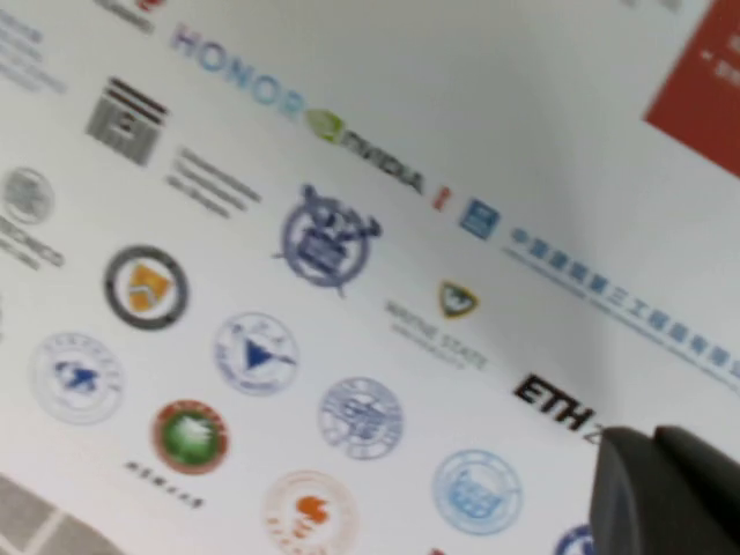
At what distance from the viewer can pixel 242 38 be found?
0.145 meters

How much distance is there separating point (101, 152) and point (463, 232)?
7.9cm

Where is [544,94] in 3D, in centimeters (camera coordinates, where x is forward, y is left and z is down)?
(13.9, -3.5, -3.9)

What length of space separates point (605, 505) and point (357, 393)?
0.190ft

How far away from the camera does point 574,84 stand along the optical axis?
13.8 centimetres

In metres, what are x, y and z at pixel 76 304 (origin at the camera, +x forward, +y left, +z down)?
(0.158, 0.065, 0.003)

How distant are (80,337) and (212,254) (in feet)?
0.120

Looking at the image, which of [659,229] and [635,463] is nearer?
[635,463]

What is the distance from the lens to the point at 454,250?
0.476 ft

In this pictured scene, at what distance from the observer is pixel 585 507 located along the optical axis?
149mm

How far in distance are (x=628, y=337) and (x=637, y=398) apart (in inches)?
0.51

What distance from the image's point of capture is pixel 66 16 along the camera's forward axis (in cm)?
14.9

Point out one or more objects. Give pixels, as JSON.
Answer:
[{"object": "logos", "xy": [348, 231]}]

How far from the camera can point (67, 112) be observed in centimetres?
15.2

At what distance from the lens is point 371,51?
0.467 ft

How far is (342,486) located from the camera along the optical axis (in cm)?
15.5

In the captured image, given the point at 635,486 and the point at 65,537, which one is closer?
the point at 635,486
